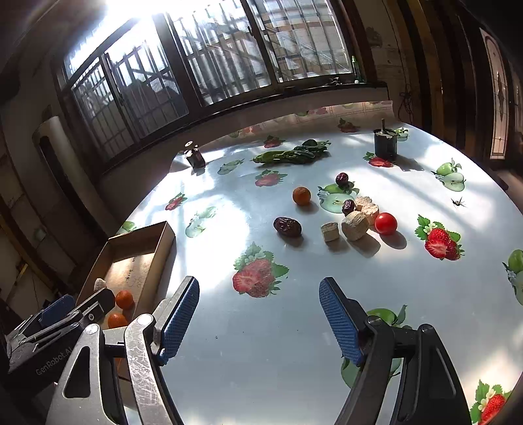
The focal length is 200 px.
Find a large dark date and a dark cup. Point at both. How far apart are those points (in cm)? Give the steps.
Large dark date: pixel (287, 226), depth ≈ 27.9 cm
Dark cup: pixel (386, 144), depth ≈ 35.3 cm
Offset across the image ≈ 30.4 cm
Depth offset = 35.3 − 27.9 = 7.4 cm
Straight-line distance = √(offset across the image² + depth offset²) = √(30.4² + 7.4²) = 31.3 cm
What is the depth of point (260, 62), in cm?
105.1
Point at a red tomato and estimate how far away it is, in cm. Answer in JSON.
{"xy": [386, 223], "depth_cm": 22.3}
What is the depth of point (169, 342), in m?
0.069
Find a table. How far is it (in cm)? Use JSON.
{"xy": [278, 360], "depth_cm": 16.6}
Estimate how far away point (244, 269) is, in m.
0.271
